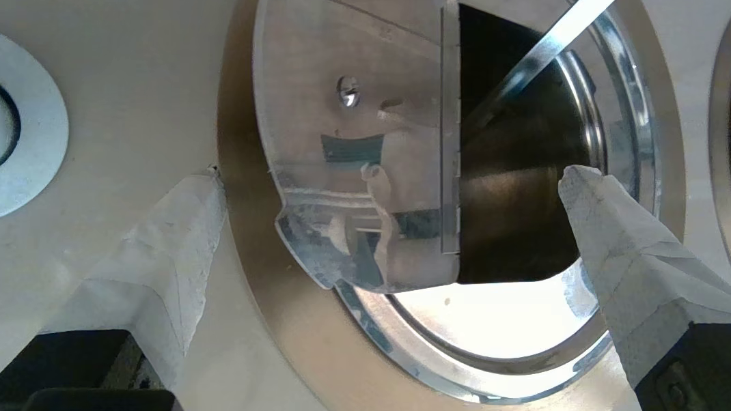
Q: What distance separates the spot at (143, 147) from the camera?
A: It's roughly 14.9 cm from the lens.
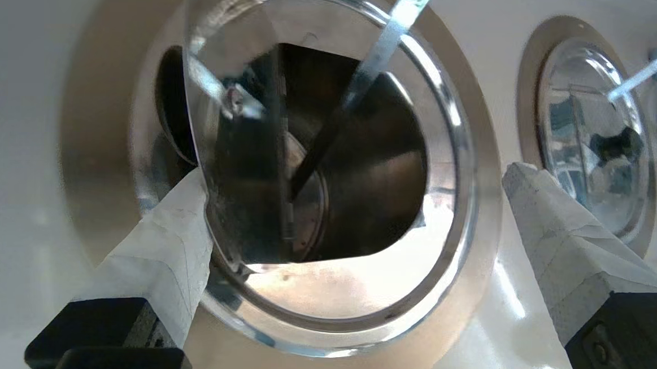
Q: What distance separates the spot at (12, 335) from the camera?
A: It's roughly 14.9 cm from the lens.
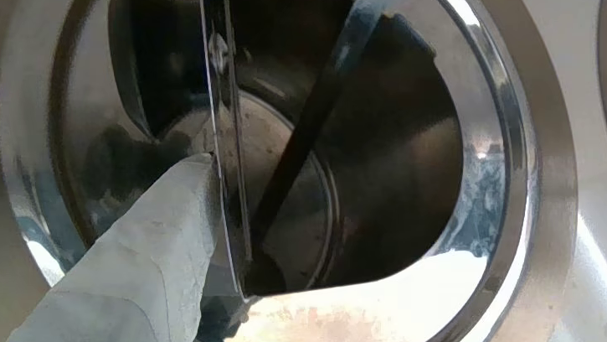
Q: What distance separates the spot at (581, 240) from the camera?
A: It's roughly 30.3 cm from the lens.
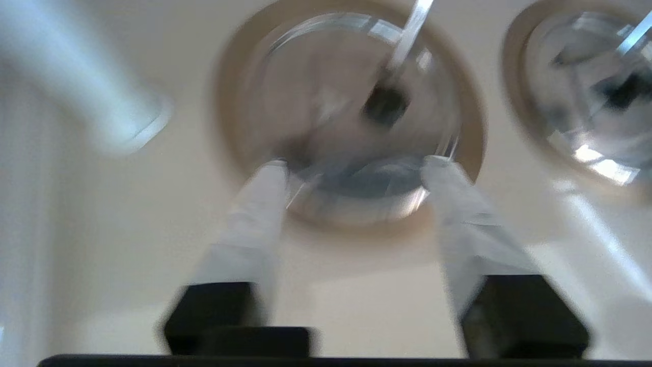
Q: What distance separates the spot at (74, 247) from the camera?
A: It's roughly 28.9 cm from the lens.
